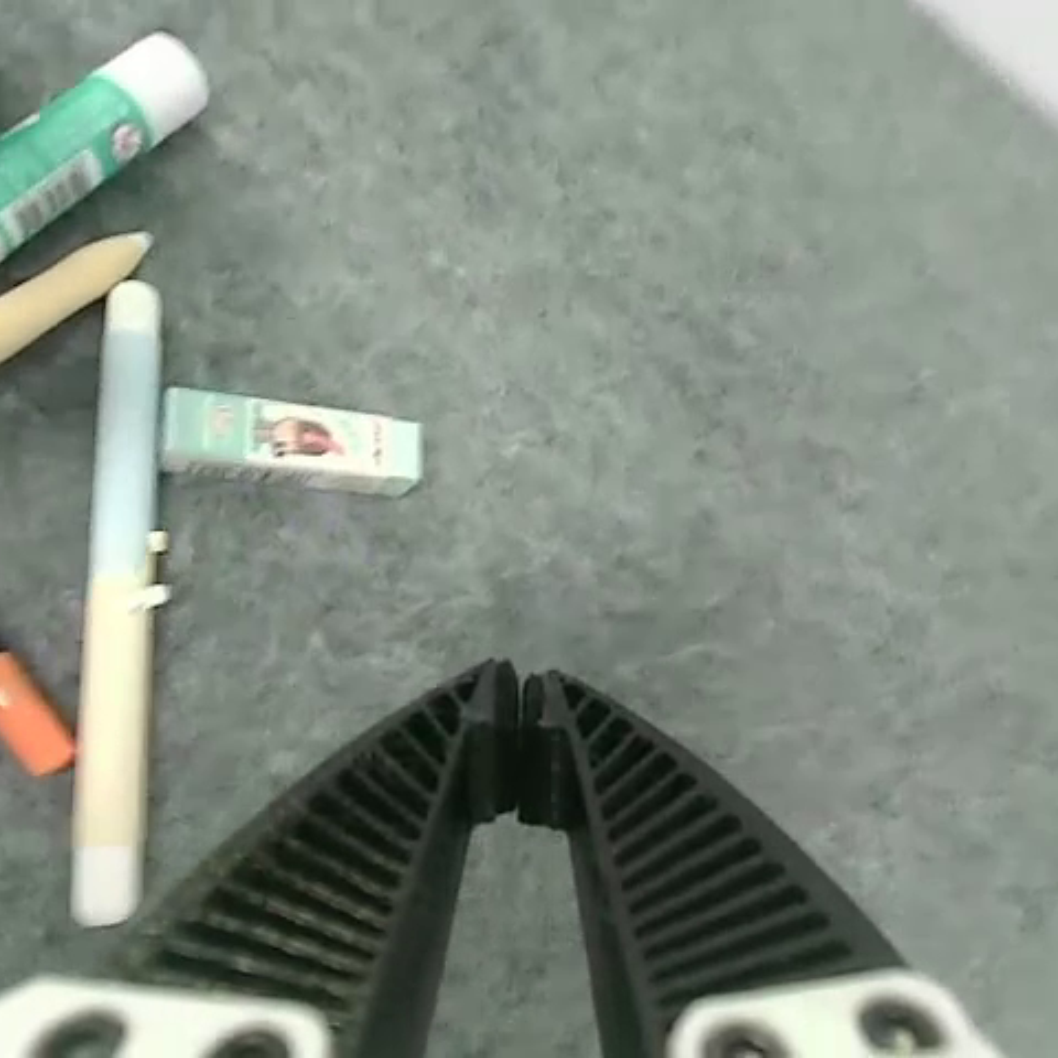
Q: Measure the pale pen for me, longest side.
[1] 13.8 cm
[2] 29.9 cm
[3] 9.3 cm
[4] 20.3 cm
A: [1] 13.8 cm
Q: Using depth, how far is the pale pen at column 113, row 598 from the eraser box at column 289, row 441?
[1] 2.8 cm
[2] 5.0 cm
A: [2] 5.0 cm
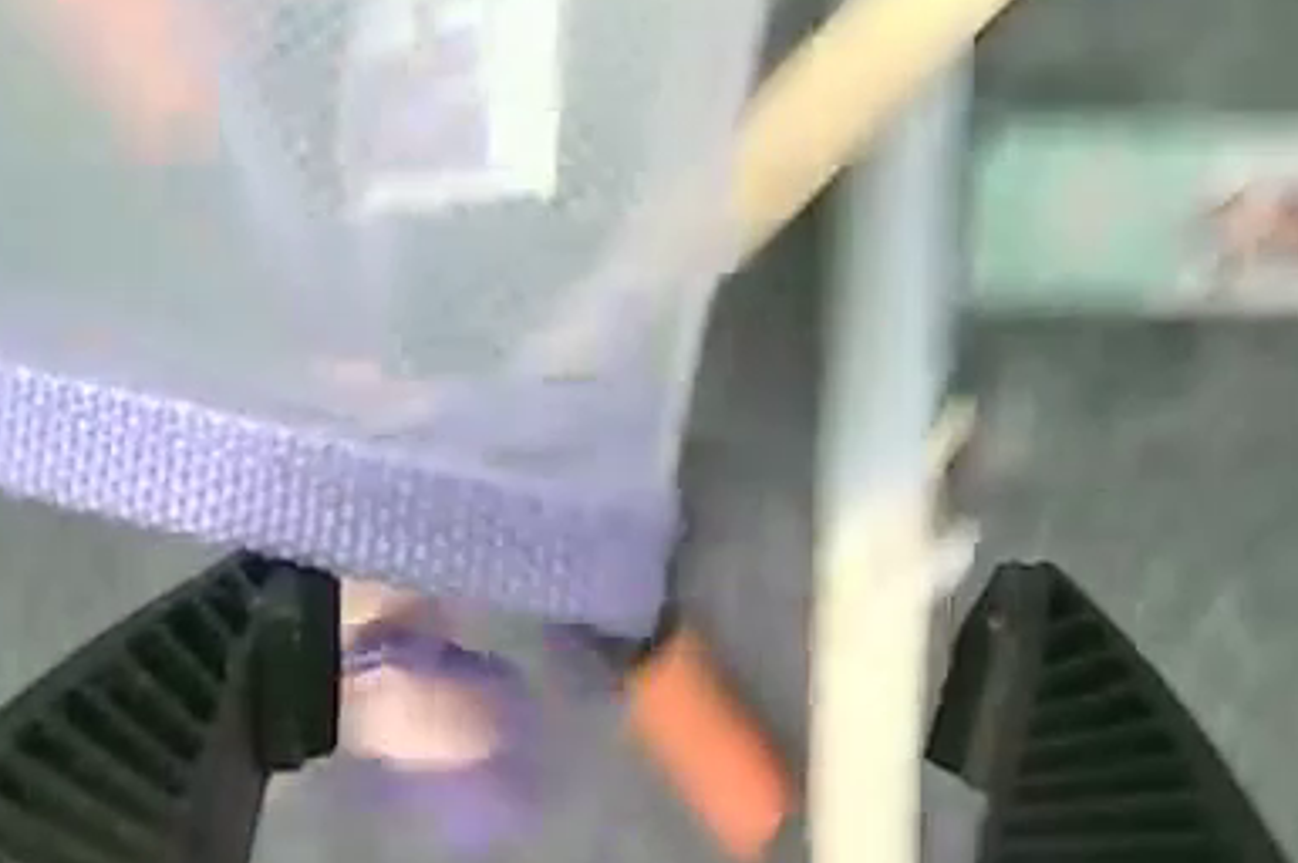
Q: Measure the orange marker for me, longest side.
[1] 0.8 cm
[2] 4.5 cm
[3] 1.4 cm
[4] 2.6 cm
A: [4] 2.6 cm
Q: Using depth, how far is the pale pen at column 878, row 527 from the orange marker at column 709, row 753?
[1] 1.6 cm
[2] 13.4 cm
[3] 3.2 cm
[4] 6.5 cm
A: [3] 3.2 cm
